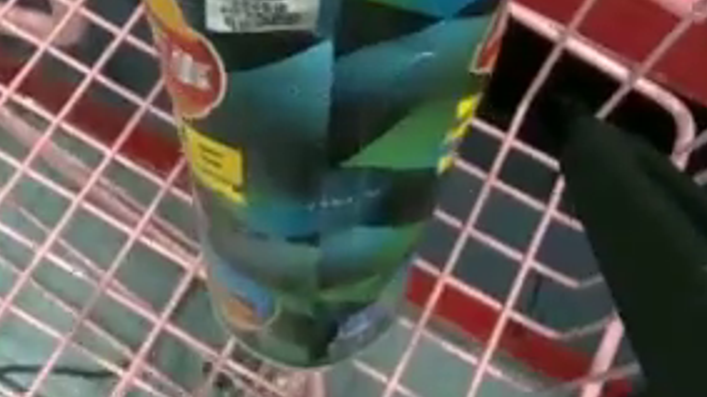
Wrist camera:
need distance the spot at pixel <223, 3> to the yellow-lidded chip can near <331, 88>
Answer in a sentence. The 3D distance between the spot at pixel <223, 3> and the yellow-lidded chip can near <331, 88> comes to 0.024 meters.
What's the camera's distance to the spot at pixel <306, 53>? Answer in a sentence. The camera sees the spot at pixel <306, 53> at a depth of 0.122 meters.
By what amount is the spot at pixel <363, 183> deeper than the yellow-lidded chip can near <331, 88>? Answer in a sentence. Taking the yellow-lidded chip can near <331, 88> as the reference, the spot at pixel <363, 183> is farther away by 0.030 meters.
